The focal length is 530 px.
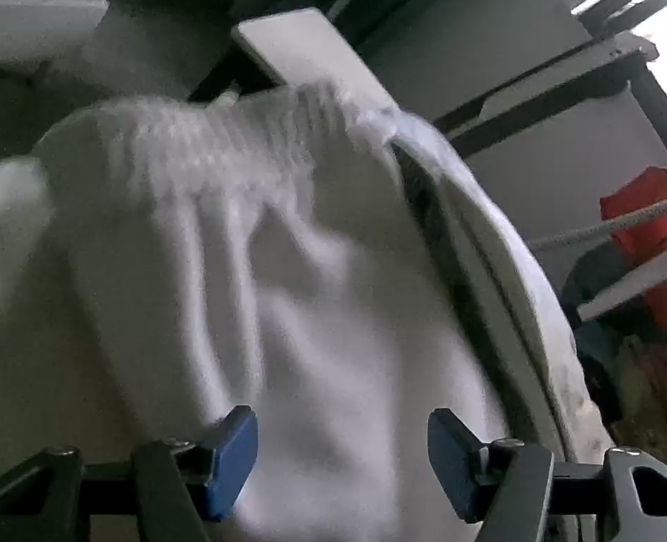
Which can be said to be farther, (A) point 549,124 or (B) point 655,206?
(A) point 549,124

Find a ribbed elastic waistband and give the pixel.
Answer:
[226,140]

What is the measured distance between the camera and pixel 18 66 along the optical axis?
934mm

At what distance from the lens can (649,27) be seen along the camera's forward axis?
1.293 metres

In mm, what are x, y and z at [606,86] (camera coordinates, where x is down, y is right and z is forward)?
(-288, 416, 695)

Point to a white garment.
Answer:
(213, 253)

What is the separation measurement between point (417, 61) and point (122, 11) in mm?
930

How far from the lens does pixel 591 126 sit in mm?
1334

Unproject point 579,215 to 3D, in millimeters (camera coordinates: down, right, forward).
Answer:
(-167, 713, 1404)

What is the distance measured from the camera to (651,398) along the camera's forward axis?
104.8 cm

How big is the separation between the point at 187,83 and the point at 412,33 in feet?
2.417

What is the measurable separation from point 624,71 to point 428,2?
0.983 metres

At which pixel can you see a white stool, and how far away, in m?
(310, 56), 0.976 m

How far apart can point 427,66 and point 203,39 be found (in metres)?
0.719

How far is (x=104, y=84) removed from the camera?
44.62 inches

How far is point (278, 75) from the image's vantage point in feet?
2.815

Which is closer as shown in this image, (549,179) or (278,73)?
(278,73)

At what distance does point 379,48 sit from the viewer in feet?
5.268

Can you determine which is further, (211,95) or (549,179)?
(549,179)

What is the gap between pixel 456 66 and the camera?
60.83 inches
